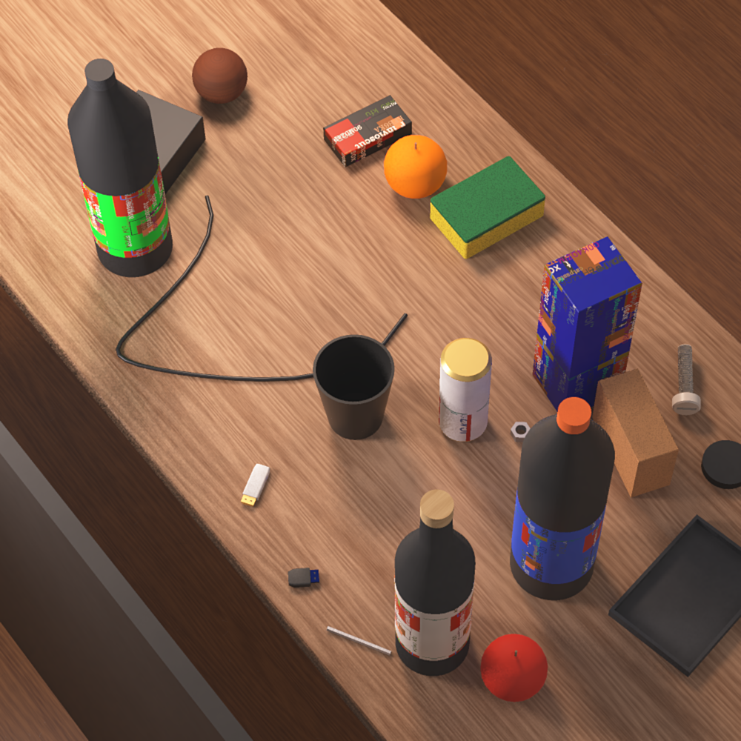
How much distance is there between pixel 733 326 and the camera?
3.138 m

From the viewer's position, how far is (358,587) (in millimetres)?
2017

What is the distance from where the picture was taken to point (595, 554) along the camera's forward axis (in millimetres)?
1968

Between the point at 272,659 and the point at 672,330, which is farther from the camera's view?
the point at 272,659

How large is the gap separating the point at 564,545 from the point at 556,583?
0.086 meters

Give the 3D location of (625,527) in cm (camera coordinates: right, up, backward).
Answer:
(26.8, -16.6, -204.8)

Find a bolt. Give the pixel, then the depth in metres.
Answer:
[685, 393], 2.098 metres

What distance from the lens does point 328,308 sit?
7.211 ft

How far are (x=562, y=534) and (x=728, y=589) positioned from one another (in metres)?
0.235

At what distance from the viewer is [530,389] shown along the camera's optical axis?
7.017 feet

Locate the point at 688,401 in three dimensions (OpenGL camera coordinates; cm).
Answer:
(34.2, -3.3, -209.4)

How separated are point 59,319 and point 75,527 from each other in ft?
1.219

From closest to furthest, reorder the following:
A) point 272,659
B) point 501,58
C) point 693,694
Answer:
1. point 693,694
2. point 272,659
3. point 501,58

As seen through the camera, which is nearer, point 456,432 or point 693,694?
point 693,694

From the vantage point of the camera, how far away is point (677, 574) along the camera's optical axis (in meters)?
2.016

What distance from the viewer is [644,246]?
3.223 metres

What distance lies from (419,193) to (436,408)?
27.1cm

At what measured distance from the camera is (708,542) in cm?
203.5

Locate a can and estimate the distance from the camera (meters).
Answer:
(464, 389), 2.007 meters
